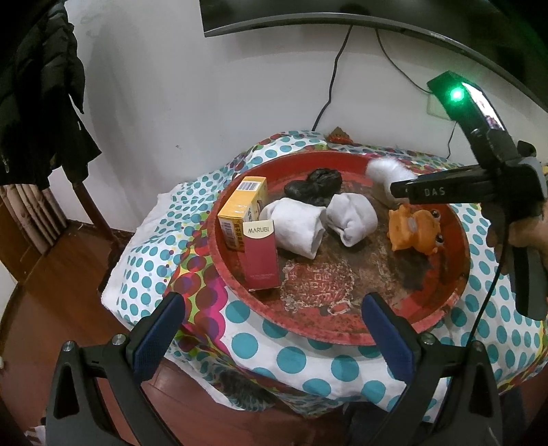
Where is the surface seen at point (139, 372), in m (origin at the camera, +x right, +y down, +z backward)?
(-0.050, 0.052, -0.054)

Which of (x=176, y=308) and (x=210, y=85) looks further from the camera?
(x=210, y=85)

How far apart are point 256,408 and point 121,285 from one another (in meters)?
0.51

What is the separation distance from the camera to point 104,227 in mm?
772

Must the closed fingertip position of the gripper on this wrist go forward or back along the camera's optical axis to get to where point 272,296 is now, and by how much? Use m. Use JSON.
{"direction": "forward", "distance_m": 0.068}

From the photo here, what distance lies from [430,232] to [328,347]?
0.17 metres

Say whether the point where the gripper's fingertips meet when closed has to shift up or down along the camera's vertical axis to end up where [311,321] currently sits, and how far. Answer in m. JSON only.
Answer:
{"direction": "down", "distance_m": 0.044}

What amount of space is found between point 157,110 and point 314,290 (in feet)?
2.33

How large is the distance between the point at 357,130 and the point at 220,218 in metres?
0.43

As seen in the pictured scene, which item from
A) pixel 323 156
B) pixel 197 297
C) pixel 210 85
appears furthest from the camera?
pixel 210 85

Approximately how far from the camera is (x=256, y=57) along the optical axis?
38.1 centimetres

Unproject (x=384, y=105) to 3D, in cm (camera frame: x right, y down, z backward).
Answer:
(26.7, -30.6, -38.8)

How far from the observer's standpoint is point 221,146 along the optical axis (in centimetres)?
58.9

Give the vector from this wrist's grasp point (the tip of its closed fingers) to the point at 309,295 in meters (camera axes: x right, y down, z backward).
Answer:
(0.035, 0.026, -0.065)

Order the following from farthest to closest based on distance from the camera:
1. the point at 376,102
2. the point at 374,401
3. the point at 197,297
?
1. the point at 376,102
2. the point at 197,297
3. the point at 374,401

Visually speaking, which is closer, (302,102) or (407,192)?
(407,192)

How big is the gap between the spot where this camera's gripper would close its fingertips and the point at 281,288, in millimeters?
77

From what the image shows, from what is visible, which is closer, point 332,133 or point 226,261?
point 226,261

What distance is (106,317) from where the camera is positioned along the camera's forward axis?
33.73 inches

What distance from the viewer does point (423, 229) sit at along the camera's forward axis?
7.62 inches

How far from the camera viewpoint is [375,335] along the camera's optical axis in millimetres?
84

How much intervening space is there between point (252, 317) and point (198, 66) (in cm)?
61.2

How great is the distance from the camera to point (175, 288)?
21.4cm

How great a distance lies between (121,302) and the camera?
0.35 meters

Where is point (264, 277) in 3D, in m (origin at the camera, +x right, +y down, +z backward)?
(-0.008, 0.039, -0.182)

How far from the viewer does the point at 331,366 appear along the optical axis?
0.14 m

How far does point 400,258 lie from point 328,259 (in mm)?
89
